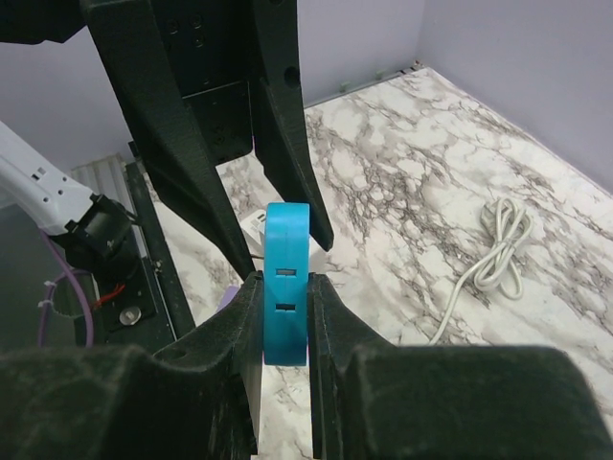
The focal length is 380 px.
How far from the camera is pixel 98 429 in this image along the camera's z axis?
3.3 cm

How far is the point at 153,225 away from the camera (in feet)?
2.12

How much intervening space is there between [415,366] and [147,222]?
2.236 feet

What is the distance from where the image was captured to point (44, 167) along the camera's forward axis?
16.80 inches

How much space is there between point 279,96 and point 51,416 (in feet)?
0.50

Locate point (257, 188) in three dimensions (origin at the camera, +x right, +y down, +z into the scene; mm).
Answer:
(-96, -81, 688)

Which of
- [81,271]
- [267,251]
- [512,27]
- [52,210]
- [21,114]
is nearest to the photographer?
[267,251]

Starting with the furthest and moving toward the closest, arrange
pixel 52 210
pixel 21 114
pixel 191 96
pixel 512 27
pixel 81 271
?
pixel 512 27
pixel 21 114
pixel 81 271
pixel 52 210
pixel 191 96

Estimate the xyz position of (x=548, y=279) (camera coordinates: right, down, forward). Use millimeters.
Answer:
(352, 69, 548)

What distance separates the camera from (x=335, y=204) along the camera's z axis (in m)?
0.66

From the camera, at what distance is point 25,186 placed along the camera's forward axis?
0.41m

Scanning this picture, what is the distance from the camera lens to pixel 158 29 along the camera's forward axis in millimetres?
146

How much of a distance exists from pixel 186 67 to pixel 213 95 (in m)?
0.02

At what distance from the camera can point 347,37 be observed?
2.682 feet

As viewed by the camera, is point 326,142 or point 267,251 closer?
point 267,251

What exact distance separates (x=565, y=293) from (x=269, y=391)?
1.435ft

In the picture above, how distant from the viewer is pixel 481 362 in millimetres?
36

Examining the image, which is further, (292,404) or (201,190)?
(292,404)

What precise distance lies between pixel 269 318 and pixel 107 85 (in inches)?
27.15

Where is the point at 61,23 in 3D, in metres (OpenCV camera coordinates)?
(-0.141, -0.119, 0.211)

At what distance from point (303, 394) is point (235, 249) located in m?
0.36

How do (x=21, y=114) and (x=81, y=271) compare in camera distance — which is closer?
(x=81, y=271)

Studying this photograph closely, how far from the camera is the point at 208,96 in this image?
0.589ft
